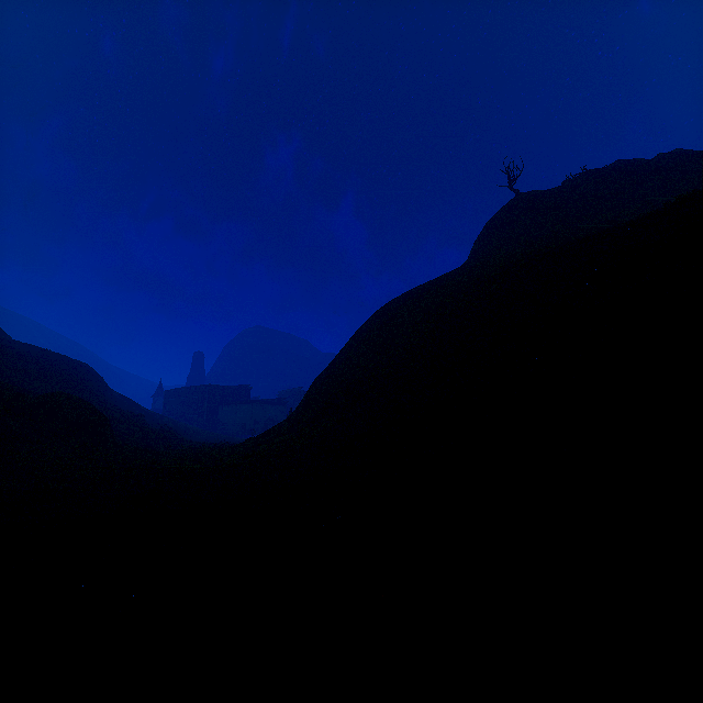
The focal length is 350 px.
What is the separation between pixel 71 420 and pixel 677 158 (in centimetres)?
4336

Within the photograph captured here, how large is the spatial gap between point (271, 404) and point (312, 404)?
187ft

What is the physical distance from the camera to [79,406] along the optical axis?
1912cm

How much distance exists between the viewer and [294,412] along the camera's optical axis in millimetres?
22188

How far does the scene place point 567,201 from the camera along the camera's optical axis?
26.2 metres

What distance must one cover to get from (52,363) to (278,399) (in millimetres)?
46502

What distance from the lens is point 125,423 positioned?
105 ft

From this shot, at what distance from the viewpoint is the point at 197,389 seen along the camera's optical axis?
76938mm

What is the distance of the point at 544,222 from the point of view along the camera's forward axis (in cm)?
2625

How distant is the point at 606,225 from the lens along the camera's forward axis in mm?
18922

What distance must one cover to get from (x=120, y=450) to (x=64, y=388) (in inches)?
814

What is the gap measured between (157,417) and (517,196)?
55.6 m

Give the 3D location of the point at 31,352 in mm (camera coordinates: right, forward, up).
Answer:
(-33306, 36562, -57)

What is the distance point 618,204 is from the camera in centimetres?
2348

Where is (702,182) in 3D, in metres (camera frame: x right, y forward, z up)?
(22.17, 22.20, 10.65)

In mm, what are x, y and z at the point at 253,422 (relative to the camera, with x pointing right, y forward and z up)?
(-19543, 69875, -14084)

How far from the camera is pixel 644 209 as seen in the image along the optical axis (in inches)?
856

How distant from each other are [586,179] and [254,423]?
208ft
